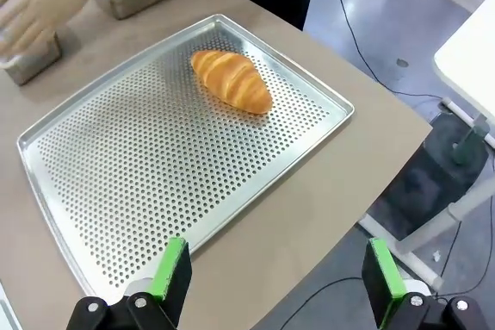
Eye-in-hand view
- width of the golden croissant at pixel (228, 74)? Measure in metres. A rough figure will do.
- Roughly 0.06 m
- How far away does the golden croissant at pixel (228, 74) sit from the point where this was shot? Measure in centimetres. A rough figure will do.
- Roughly 39 cm
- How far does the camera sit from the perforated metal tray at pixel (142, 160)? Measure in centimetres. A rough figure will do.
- Roughly 36 cm
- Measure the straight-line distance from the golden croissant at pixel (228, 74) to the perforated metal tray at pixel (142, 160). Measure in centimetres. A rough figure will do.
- Roughly 15 cm
